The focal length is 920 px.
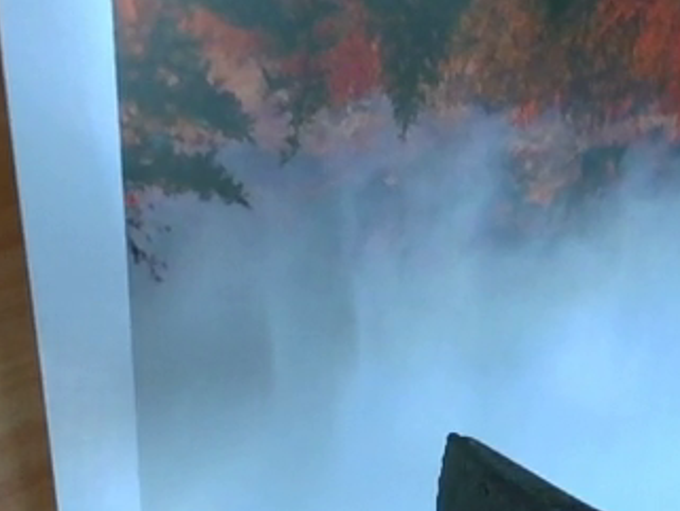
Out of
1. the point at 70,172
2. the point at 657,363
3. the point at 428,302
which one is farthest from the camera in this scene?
the point at 657,363

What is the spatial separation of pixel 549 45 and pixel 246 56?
0.208 ft

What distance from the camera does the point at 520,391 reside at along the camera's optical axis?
0.721ft

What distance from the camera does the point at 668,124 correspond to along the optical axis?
20.9 centimetres

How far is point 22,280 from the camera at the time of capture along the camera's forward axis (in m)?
0.162

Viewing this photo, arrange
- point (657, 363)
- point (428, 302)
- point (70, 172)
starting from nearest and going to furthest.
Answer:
point (70, 172)
point (428, 302)
point (657, 363)

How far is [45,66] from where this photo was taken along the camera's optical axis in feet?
0.414

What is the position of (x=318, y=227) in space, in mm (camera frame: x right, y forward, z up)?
(-4, 168, 5)

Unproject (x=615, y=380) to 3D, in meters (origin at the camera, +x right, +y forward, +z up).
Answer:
(0.067, 0.240, -0.032)

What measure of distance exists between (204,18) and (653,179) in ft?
0.387

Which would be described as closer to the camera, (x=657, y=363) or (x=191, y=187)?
(x=191, y=187)

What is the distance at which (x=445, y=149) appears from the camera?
0.576 feet

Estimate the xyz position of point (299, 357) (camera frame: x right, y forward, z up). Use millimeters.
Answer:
(-8, 179, -20)

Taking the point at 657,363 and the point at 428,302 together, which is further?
the point at 657,363

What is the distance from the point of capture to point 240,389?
173 millimetres

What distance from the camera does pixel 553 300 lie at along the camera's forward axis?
21.2cm

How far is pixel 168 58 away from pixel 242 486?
0.294ft

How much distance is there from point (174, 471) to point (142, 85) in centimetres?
7.6

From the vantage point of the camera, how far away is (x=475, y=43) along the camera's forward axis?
0.169 m

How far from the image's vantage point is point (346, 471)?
0.197 metres

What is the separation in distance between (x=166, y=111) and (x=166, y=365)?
1.85 inches

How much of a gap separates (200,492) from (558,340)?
0.091 meters

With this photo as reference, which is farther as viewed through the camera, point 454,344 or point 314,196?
point 454,344
